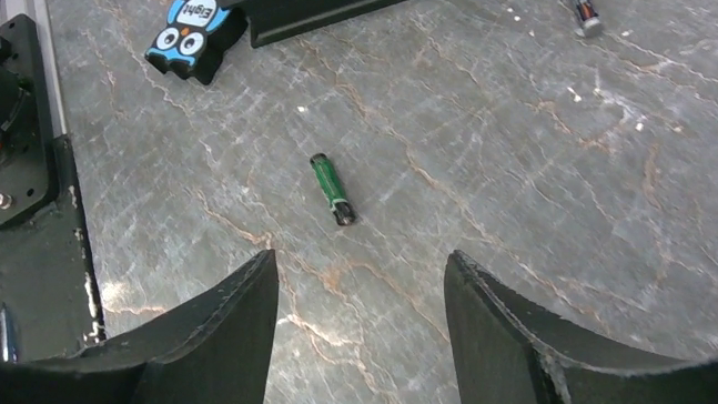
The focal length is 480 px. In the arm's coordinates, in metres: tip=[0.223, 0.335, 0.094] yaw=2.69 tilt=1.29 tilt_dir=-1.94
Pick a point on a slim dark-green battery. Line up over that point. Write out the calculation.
Slim dark-green battery: at (327, 178)
Spot straight below the gripper: (414, 307)
Offset right in the picture ≈ -0.042 m
Offset up in the picture ≈ 0.068 m
Picture right, in the arm's axes = (cos(yaw), sin(yaw)) = (cos(2.69), sin(2.69)) = (-0.900, 0.436)
Picture up, in the arm's axes = (-sin(yaw), cos(yaw)) = (-0.436, -0.900)
Move = offset right * picture right + offset up * picture up = -0.042 * (-0.900, 0.436) + 0.068 * (-0.436, -0.900) = (0.008, -0.080) m
Target = tip + move = (0.223, 0.335) + (0.008, -0.080) = (0.231, 0.255) m
Distance to move = sqrt(0.008^2 + (-0.080)^2) = 0.080 m
Lined up to begin with (within 0.02 m)? 0.080 >= 0.02, so no
